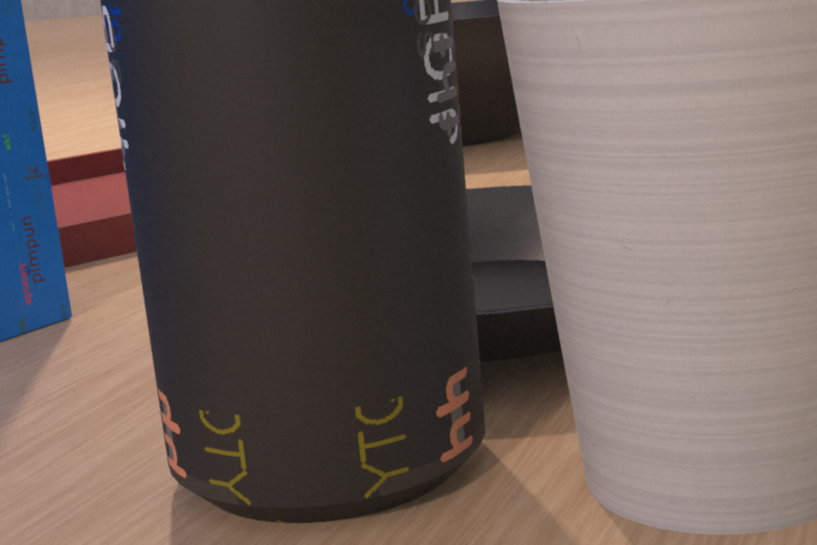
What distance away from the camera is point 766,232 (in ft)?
0.654

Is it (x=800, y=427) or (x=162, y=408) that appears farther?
(x=162, y=408)

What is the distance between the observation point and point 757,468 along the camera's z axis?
0.214 metres

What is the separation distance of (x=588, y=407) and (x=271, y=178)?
70mm

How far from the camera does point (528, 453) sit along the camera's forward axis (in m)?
0.261

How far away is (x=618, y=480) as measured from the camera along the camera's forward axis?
227 mm

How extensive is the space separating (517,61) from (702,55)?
0.036m

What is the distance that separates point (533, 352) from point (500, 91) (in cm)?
32.4

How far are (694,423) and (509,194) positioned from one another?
221 millimetres

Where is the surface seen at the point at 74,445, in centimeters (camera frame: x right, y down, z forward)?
(-7.6, 4.0, 28.9)

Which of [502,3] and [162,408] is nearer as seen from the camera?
[502,3]

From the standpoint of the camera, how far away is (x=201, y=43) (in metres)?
0.212

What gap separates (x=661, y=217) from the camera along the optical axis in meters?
0.201

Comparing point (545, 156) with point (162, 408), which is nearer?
point (545, 156)

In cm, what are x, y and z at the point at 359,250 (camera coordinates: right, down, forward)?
(-0.9, -0.4, 22.2)

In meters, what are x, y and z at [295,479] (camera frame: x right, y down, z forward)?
(-0.021, 0.038, 0.230)

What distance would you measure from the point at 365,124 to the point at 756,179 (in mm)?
66

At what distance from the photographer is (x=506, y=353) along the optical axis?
0.318 m

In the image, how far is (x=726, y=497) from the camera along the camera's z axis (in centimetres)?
21.6

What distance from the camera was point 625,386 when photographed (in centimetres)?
21.7

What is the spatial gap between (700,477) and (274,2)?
10.8 cm
